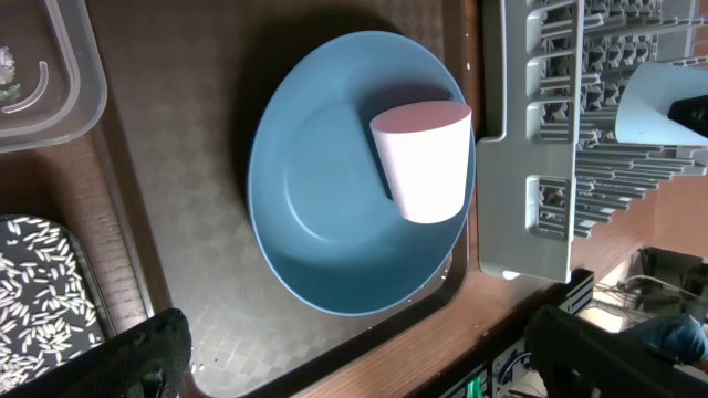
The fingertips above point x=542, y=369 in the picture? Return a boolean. True
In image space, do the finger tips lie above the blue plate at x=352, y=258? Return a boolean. False
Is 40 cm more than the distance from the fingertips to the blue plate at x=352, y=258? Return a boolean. True
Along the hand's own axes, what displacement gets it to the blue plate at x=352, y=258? Left by 0.4 cm, down by 10.8 cm, forward by 18.4 cm
